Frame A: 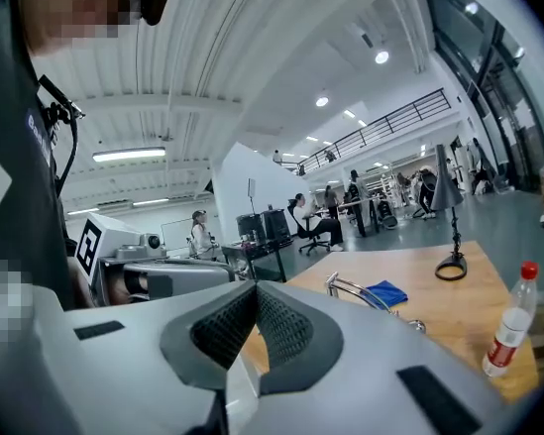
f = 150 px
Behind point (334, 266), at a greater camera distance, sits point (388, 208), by 1.9 m.
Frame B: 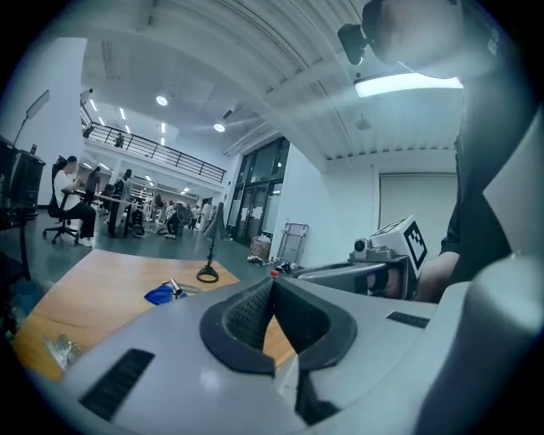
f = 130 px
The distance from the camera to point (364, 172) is 2.2 m.
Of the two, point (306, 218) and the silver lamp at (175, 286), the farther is point (306, 218).
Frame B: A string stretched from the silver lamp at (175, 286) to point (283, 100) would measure 2.1 m.
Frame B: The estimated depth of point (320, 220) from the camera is 2.6 m.
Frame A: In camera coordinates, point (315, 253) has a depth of 2.9 m.
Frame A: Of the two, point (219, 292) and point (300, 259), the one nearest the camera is point (219, 292).
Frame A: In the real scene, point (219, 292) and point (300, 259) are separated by 2.9 m, point to point.
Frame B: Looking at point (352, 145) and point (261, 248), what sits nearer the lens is point (352, 145).
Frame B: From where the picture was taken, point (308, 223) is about 2.8 m away.
